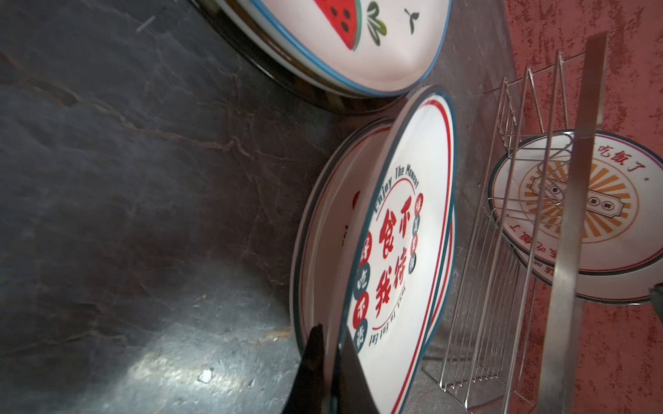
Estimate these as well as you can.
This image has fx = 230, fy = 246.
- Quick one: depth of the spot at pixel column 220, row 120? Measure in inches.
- 4.4 in, roughly.
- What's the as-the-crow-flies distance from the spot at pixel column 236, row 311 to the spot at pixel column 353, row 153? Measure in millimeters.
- It's about 102 mm.
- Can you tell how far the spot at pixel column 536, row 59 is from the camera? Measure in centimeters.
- Maybe 43.6 cm.
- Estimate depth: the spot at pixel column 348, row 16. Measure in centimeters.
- Maybe 11.8 cm.
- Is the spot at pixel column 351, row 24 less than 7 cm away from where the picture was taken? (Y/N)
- N.
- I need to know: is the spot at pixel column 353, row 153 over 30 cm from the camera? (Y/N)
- N.
